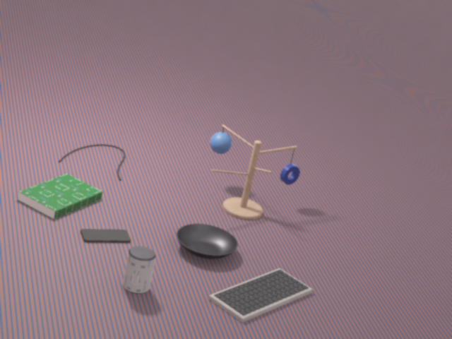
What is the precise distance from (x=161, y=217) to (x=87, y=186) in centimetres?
25.2

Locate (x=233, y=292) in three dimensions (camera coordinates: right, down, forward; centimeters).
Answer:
(2.0, 33.8, 284.1)

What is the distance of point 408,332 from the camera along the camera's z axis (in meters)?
2.859

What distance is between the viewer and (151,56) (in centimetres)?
454.7

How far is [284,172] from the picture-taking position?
336.1cm

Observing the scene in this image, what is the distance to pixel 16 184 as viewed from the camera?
10.480 feet

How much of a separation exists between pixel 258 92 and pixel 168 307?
71.64 inches

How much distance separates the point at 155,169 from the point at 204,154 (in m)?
0.258

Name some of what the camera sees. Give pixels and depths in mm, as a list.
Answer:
- book [60, 195]: 3123 mm
- keyboard [260, 294]: 2853 mm

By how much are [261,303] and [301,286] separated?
0.578 ft

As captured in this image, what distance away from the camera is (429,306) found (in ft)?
9.894

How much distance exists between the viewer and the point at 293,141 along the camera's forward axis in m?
3.970

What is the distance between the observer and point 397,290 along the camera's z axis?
3.065m

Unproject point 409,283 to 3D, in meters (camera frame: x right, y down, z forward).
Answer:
(0.558, 0.346, 3.121)

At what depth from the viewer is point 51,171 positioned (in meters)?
3.322

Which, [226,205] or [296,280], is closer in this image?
[296,280]

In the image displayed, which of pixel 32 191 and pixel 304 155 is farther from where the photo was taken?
pixel 304 155
